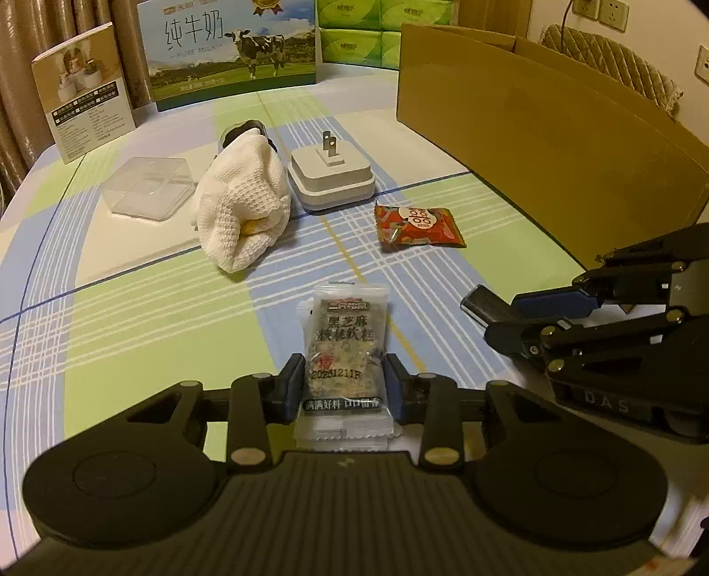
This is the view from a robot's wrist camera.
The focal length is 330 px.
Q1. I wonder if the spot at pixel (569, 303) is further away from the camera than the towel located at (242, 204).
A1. No

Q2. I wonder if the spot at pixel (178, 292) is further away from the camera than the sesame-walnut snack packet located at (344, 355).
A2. Yes

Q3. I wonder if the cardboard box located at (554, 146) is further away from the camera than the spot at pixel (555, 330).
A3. Yes

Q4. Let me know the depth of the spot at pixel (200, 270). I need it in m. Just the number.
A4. 0.220

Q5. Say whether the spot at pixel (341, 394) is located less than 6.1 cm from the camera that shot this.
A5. No

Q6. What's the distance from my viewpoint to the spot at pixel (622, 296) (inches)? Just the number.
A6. 5.1

